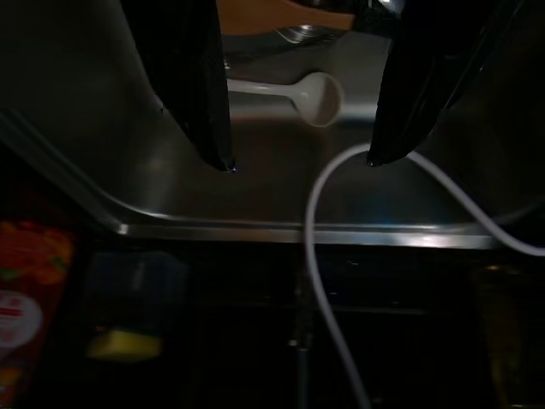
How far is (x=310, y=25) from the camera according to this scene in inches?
15.81

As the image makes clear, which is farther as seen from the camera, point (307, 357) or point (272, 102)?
point (272, 102)

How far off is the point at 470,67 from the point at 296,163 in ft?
1.41

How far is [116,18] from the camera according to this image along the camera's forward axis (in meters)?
0.39

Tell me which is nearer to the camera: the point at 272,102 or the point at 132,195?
the point at 132,195

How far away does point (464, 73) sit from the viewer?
0.07 m

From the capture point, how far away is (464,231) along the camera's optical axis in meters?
0.43

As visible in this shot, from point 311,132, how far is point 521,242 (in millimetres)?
305

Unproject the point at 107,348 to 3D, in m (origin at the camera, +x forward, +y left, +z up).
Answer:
(0.430, 0.213, -0.186)

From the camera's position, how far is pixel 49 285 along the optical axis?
1.311ft

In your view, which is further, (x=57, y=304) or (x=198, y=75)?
(x=57, y=304)

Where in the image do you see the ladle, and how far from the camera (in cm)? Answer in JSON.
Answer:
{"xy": [316, 96], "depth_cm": 48.7}

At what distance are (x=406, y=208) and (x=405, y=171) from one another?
5.6 cm

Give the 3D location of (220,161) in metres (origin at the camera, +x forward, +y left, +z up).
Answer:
(0.100, 0.015, 0.012)

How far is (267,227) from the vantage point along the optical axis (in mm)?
464

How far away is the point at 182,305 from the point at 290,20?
0.41m

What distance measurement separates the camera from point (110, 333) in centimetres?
42.9

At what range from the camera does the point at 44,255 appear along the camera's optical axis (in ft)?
1.32
